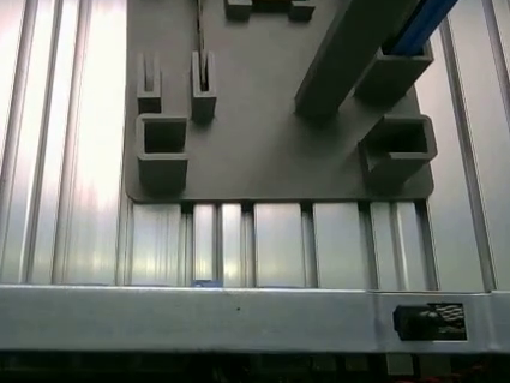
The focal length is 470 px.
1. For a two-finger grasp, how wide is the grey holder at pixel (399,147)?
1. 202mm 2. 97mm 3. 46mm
3
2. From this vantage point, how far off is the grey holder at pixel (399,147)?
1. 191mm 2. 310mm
2
